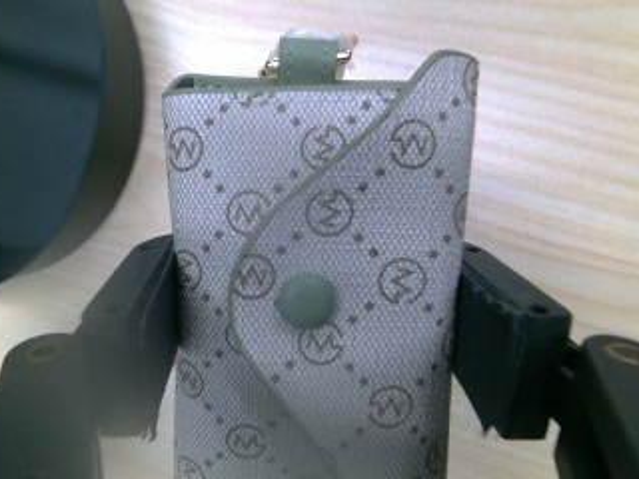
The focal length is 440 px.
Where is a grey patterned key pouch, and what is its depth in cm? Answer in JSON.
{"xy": [320, 160], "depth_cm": 6.9}
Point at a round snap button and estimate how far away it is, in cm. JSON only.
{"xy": [304, 304], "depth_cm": 6.8}
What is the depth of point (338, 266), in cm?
6.8
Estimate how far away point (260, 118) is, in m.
0.070
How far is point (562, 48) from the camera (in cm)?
13.9
